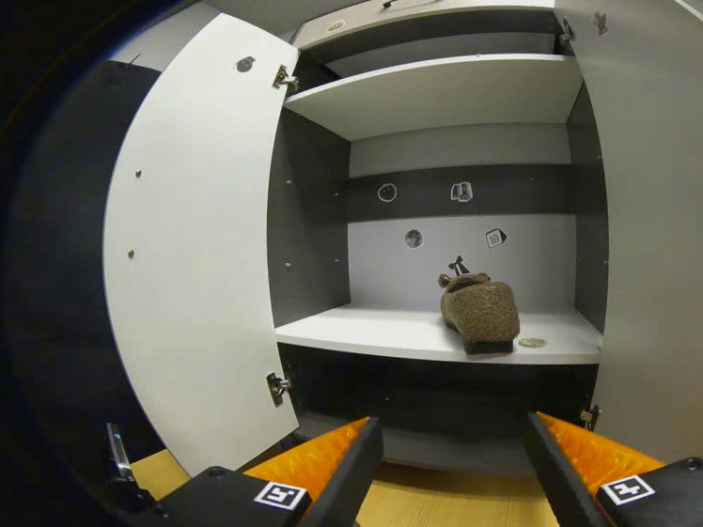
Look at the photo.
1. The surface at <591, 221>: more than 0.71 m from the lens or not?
no
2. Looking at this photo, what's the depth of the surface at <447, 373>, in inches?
22.8 in
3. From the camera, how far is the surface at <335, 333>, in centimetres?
44.6 cm
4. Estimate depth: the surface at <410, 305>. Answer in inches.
24.0 in
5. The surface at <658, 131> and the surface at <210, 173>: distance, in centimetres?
49.7 cm
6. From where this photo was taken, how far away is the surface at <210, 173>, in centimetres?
37.3 cm
